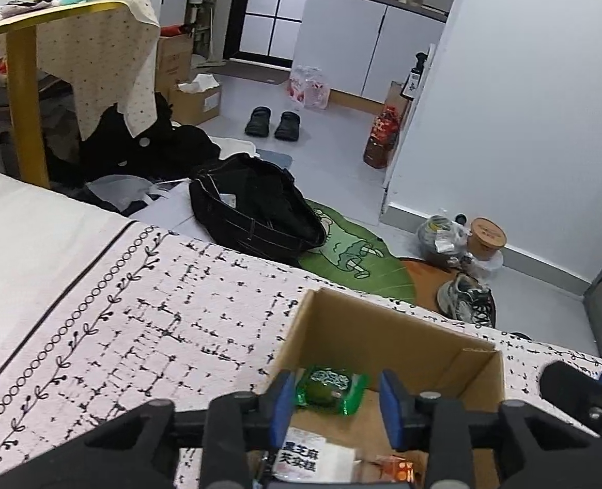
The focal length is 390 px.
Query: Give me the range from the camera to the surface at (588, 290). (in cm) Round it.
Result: Looks like 124 centimeters.
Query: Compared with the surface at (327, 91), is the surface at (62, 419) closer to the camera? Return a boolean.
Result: true
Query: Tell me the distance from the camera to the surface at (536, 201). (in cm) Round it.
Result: Approximately 117 centimeters.
